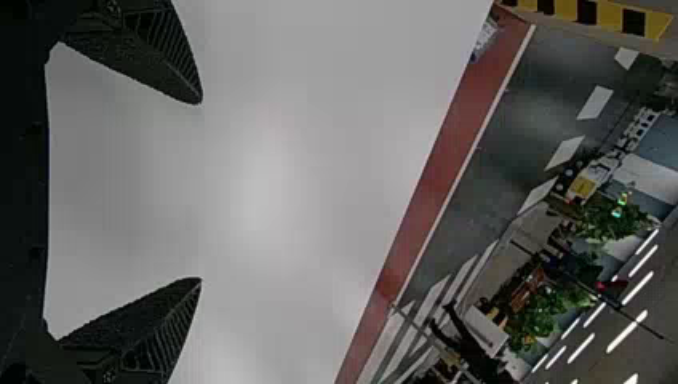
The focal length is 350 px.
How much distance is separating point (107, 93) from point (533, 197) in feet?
23.239

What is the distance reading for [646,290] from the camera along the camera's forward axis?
7679 mm

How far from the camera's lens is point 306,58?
0.826ft

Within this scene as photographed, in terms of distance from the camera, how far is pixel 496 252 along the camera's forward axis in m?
6.299

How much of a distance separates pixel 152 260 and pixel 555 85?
439.7 centimetres

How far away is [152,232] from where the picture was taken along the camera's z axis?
0.240 m

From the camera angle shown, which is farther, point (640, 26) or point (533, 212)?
point (533, 212)

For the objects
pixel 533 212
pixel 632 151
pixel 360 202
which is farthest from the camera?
pixel 632 151

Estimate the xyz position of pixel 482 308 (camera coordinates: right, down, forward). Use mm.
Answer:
(3099, 2546, 7474)

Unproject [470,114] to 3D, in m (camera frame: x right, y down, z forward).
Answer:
(0.961, -0.557, 2.521)

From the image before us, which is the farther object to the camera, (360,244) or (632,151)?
(632,151)

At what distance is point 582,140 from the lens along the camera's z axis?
6.750 m

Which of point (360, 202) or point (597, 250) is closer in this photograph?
point (360, 202)

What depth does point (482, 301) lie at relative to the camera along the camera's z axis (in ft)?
25.290

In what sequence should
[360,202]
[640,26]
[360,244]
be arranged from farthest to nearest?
1. [640,26]
2. [360,244]
3. [360,202]

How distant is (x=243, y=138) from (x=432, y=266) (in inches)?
155.70

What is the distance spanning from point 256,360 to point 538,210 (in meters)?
8.002

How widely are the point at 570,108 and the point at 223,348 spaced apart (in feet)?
18.307

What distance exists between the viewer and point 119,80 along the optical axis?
17.7 cm

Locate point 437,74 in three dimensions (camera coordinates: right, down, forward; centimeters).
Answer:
(11.0, -13.0, 38.6)

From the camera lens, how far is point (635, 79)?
7.129 metres

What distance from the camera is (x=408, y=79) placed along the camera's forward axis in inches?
13.88

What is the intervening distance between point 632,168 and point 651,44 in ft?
37.408
